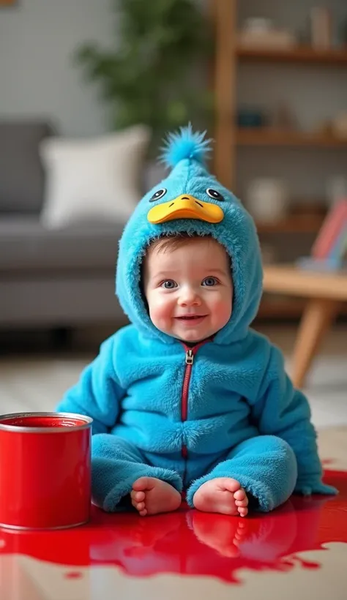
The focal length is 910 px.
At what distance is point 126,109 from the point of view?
13.1ft

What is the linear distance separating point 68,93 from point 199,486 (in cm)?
319

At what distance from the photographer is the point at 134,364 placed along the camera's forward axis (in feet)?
4.40

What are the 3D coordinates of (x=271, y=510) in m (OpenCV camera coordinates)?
(0.14, 0.29, 1.27)

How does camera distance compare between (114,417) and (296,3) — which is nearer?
(114,417)

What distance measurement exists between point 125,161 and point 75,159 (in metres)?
0.20

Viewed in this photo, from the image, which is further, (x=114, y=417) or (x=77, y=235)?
(x=77, y=235)

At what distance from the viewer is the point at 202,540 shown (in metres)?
1.12

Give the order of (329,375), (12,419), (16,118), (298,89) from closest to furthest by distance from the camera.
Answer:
(12,419), (329,375), (16,118), (298,89)

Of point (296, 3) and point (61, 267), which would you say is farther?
point (296, 3)

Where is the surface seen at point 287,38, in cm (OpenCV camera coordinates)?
(53, -121, 423)

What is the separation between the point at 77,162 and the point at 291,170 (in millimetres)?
1444

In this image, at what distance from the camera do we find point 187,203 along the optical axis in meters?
1.26

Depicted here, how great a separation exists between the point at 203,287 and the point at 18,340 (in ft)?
8.00

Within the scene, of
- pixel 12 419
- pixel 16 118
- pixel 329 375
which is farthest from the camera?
pixel 16 118

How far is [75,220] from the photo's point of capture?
3.25 m

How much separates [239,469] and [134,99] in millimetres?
3051

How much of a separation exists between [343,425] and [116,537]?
1000 millimetres

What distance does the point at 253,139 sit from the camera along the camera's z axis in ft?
14.0

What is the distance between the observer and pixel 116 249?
2904 millimetres

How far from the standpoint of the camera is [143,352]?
1.37 metres

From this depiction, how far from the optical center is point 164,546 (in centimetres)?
110

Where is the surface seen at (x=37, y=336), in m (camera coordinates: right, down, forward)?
(-0.55, 0.15, 3.73)
